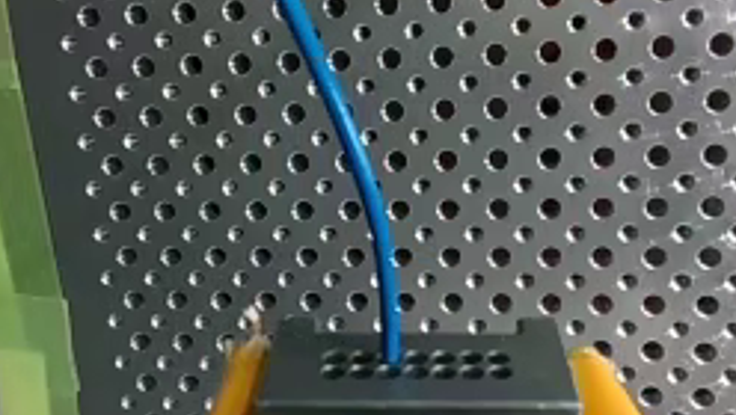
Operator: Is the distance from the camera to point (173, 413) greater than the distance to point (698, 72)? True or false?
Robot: true
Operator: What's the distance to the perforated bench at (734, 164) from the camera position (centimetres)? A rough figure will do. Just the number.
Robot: 33
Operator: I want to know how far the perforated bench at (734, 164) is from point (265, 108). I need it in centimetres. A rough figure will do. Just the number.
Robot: 18
